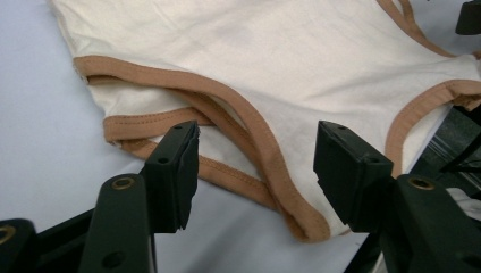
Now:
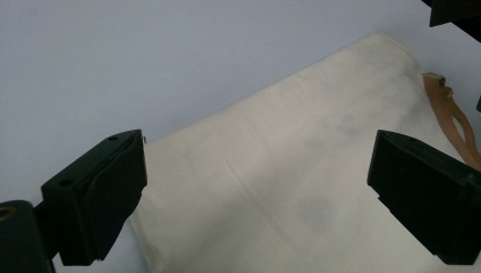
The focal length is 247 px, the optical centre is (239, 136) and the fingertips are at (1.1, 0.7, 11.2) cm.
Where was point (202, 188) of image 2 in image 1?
[129, 19]
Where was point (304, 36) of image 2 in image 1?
out of view
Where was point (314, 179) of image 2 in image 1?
[237, 17]
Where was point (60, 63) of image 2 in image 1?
out of view
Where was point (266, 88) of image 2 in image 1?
out of view
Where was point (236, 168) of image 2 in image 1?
[163, 8]
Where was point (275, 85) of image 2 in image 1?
out of view
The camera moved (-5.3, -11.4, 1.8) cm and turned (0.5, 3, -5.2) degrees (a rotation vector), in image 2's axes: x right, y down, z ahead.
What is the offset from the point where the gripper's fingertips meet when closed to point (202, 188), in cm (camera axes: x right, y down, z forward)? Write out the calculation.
In image 1: (129, 19)
Lens distortion: small
With the camera's turn undone = (129, 19) rotated by (-0.5, -3, 5.2) degrees = (125, 9)
Parallax in y = 9 - 188 = -179 px
Pixels from centre = 9 - 136 = -127 px
Depth = (focal length * move down - pixels from centre * move ahead) / parallax = (247 * (-11.4) - (-127) * 1.8) / (-179) = (-2815.8 - (-228.6)) / (-179) = -2587.2 / (-179) = 14.5 cm
Right of the camera = (x - centre x) * depth / focal length = (202 - 239) * 14.5 / 247 = -2.2 cm
Down from the camera = (y - centre y) * depth / focal length = (188 - 136) * 14.5 / 247 = 3.1 cm
Offset = (right, down, depth) - fingertips = (-2.2, 3.1, 14.5) - (1.1, 0.7, 11.2) = (-3.3, 2.4, 3.3) cm
Between the fingers? no
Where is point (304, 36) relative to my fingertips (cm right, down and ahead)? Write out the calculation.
In image 1: out of view, so can't triangulate
Depth by eye ≈ 23.5 cm
Right of the camera = (x - centre x) * depth / focal length = (304 - 239) * 23.5 / 247 = 6.2 cm
Down from the camera = (y - centre y) * depth / focal length = (36 - 136) * 23.5 / 247 = -9.5 cm
Offset = (right, down, depth) - fingertips = (6.2, -9.5, 23.5) - (1.1, 0.7, 11.2) = (5.1, -10.2, 12.3) cm
Between the fingers? no
